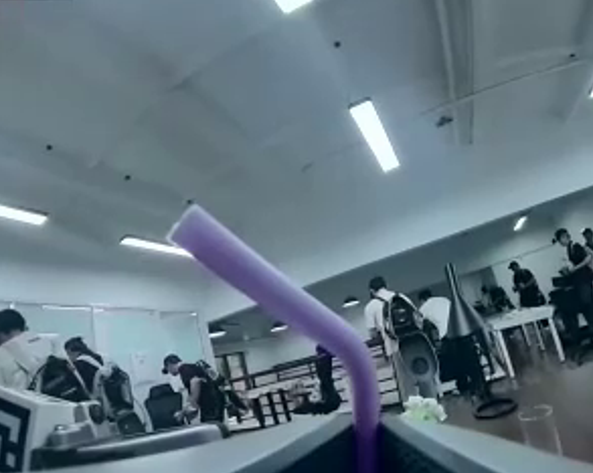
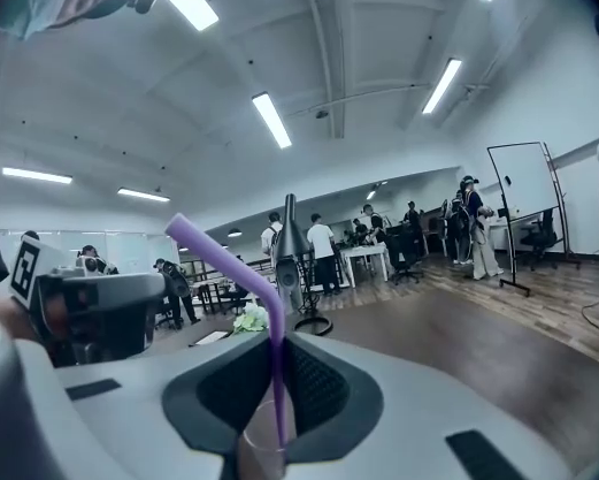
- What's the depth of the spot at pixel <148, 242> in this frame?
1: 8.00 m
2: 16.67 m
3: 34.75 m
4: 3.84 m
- 4
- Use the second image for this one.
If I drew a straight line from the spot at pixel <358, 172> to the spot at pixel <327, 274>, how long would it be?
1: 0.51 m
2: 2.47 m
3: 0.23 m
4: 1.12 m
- 2
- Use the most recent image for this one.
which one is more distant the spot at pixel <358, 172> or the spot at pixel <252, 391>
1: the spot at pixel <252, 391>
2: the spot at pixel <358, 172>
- 2
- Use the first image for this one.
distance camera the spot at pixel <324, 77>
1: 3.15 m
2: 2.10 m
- 1
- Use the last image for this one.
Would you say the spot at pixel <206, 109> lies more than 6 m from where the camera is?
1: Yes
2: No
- 2
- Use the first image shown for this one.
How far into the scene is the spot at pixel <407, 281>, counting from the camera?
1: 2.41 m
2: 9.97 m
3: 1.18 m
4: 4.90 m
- 4
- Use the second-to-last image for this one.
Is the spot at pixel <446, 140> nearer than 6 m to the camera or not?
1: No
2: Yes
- 2
